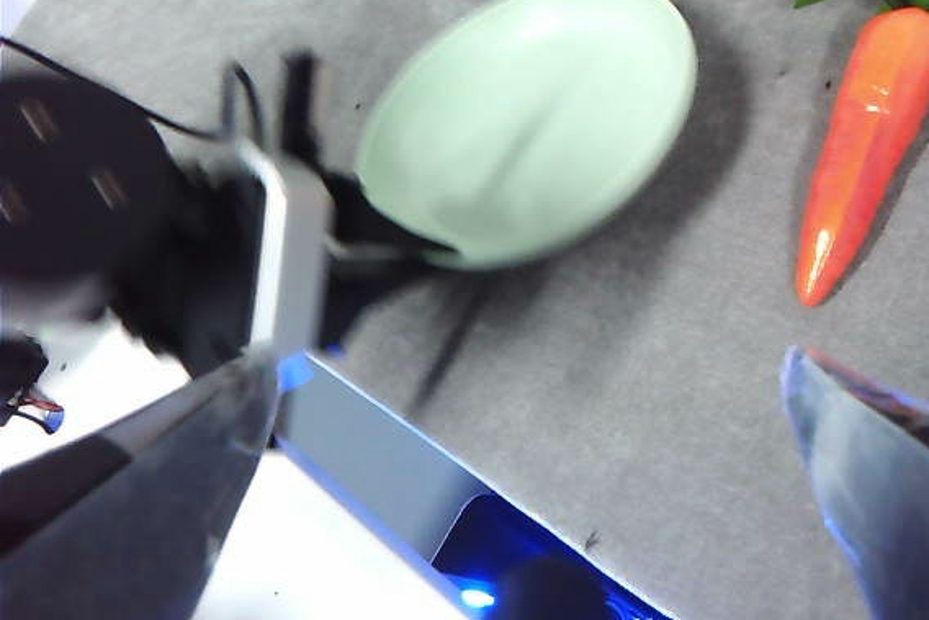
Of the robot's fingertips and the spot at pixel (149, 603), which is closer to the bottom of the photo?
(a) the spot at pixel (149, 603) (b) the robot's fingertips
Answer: a
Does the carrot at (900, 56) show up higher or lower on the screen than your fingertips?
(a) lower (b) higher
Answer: b
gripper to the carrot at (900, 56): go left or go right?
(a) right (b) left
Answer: a
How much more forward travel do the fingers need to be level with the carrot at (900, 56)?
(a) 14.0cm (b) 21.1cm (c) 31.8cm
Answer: b
